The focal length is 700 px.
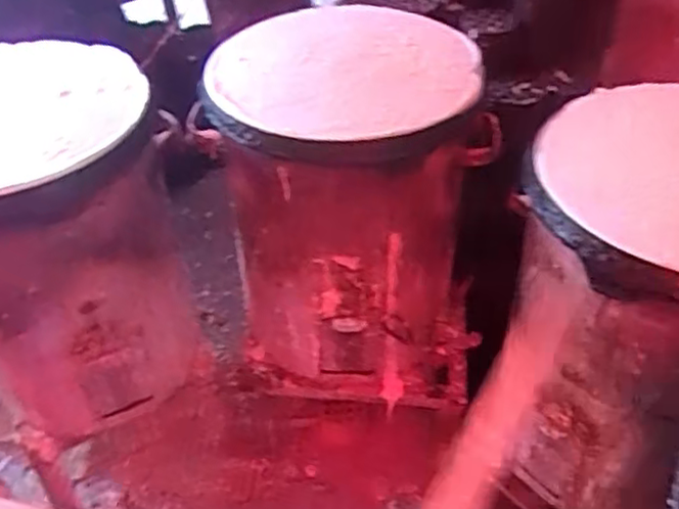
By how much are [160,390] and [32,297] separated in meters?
0.324

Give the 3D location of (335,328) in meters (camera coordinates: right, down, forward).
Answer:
(-0.006, 0.114, 1.070)

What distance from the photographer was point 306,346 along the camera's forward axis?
3.698ft

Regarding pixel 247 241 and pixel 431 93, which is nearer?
pixel 431 93

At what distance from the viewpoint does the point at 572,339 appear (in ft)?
2.716

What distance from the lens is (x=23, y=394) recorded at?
40.44 inches

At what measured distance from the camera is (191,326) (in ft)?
4.038

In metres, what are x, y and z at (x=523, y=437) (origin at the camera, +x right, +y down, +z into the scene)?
(0.257, 0.258, 0.980)

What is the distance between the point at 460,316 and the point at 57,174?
756 millimetres

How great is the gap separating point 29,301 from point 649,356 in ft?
2.530

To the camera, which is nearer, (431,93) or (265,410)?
(431,93)

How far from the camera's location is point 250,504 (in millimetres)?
1398

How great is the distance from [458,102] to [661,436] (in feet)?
1.528

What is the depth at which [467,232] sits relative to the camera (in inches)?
48.30

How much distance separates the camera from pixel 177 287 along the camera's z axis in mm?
1140

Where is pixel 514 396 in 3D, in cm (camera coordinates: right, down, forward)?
(23.8, 19.3, 94.9)

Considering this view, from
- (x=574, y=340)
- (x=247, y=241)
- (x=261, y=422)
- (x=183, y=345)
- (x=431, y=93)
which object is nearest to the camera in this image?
(x=574, y=340)

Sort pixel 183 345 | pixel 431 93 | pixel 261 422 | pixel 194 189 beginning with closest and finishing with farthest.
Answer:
pixel 431 93, pixel 183 345, pixel 261 422, pixel 194 189

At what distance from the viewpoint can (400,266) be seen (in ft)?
3.297

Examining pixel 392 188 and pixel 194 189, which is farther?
pixel 194 189

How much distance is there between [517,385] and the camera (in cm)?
93.6

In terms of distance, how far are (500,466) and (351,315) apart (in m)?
0.323

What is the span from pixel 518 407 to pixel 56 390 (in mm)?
667
